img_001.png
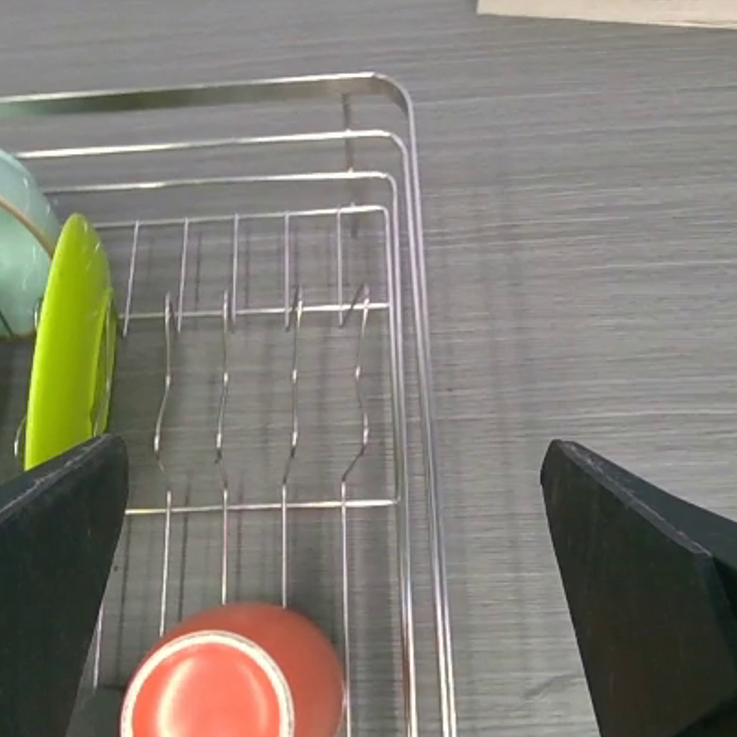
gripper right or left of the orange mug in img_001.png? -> right
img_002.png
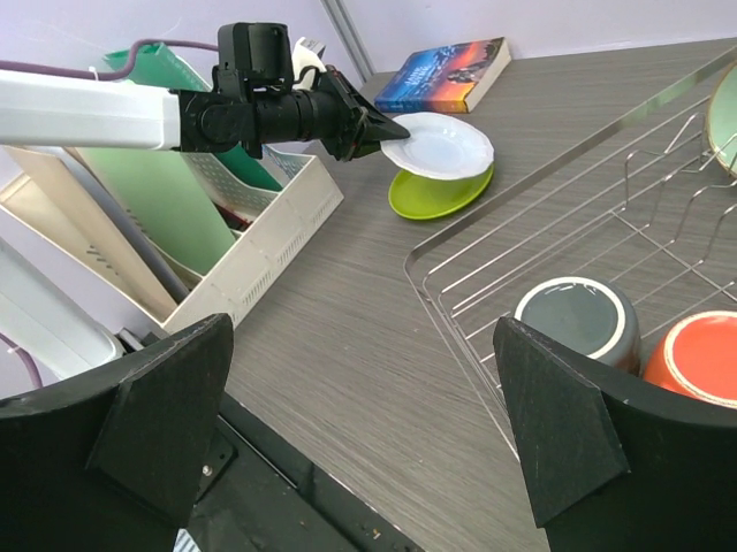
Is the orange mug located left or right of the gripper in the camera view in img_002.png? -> right
